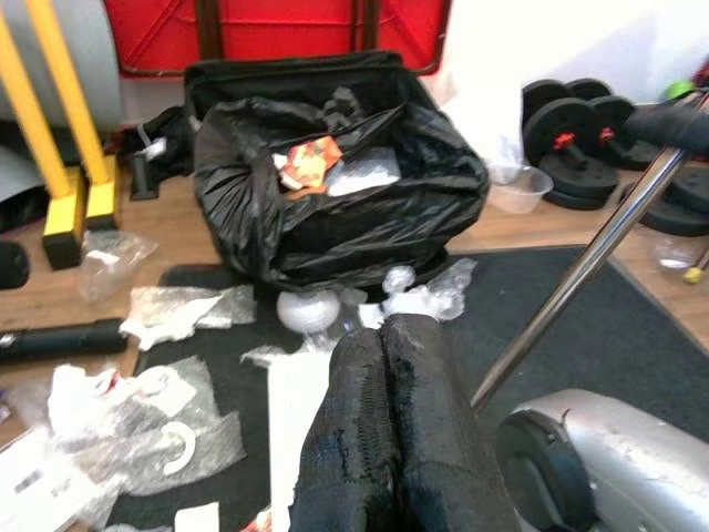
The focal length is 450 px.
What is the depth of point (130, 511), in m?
0.519
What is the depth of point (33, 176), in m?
0.922
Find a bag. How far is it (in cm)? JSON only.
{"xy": [257, 110], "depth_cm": 88.8}
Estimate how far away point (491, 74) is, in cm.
123.2
